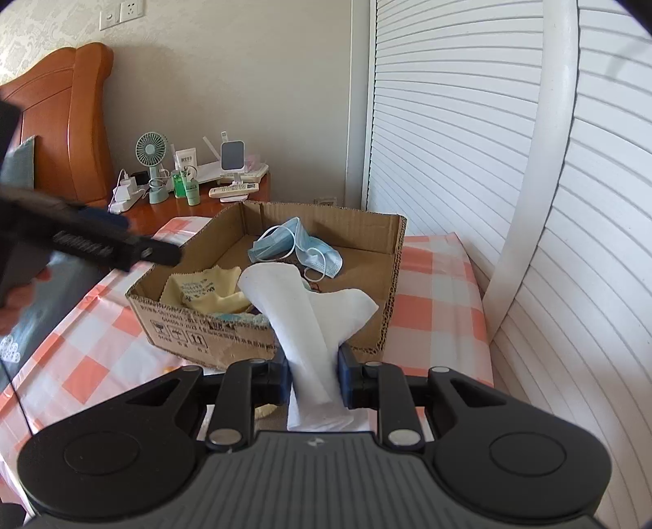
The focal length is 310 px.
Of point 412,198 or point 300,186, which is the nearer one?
point 412,198

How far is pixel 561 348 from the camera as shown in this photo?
0.232 meters

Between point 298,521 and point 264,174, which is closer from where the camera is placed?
point 298,521

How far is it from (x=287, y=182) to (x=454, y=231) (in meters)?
0.693

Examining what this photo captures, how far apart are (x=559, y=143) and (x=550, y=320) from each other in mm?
184

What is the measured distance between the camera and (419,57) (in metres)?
0.495

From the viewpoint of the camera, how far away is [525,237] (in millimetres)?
282

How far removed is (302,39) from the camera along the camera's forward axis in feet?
2.413

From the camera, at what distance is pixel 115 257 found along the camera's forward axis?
145 mm

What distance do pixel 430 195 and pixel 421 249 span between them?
0.194m

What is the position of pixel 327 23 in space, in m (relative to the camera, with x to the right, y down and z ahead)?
(0.032, -0.805, 0.707)

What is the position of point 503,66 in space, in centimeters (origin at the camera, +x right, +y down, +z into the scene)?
(25.3, -28.8, 27.7)

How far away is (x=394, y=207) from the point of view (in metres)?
0.790

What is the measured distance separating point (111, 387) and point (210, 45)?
0.963 m

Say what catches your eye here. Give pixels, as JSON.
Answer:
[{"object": "box", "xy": [383, 285]}]

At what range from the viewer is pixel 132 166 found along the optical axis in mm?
885

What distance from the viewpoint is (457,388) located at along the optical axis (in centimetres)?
8.3
